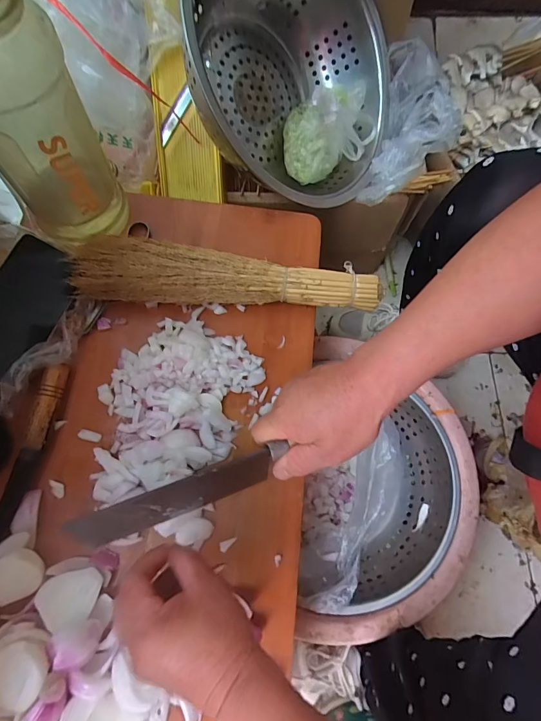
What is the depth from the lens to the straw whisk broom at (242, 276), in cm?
43.7
